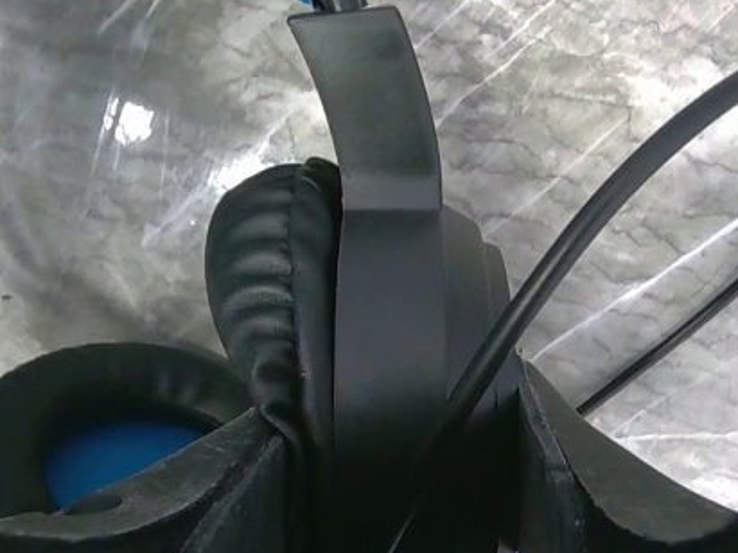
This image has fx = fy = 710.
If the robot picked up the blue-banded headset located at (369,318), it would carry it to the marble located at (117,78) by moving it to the left in the frame.
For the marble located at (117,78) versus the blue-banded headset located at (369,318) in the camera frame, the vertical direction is up.
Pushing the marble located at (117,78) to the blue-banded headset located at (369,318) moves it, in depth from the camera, closer
